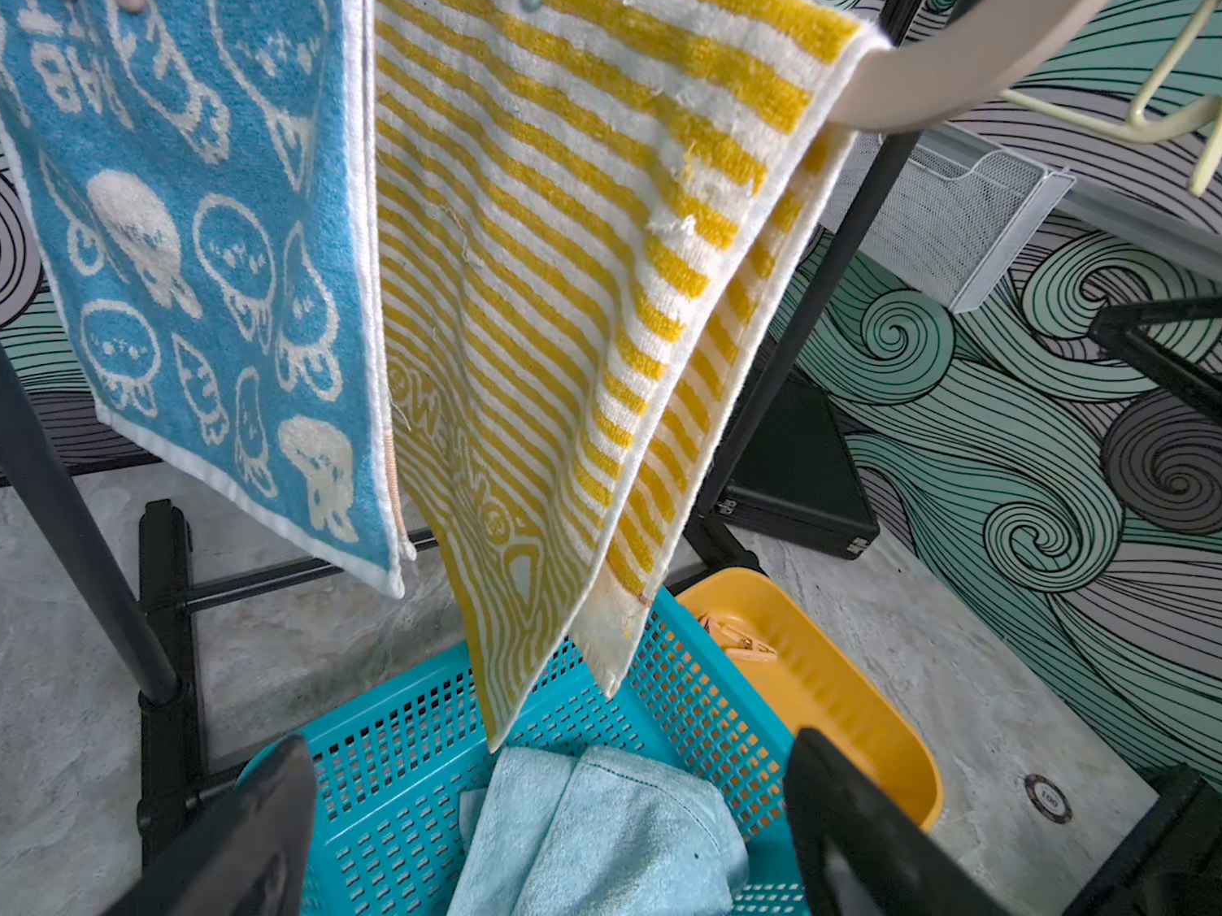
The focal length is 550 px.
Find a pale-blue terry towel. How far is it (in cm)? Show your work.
Position in the image: (601, 832)
Edges: (473, 831), (738, 831)
Apparent size = 738 - 473 = 265 px
Real size ≈ 20.0 cm
Depth = focal length · real size / apparent size = 550 · 20.0 / 265 = 41.5 cm
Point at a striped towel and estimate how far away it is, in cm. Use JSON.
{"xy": [612, 152], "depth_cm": 18.4}
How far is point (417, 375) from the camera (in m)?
0.401
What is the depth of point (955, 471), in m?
0.738
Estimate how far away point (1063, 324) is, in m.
0.621
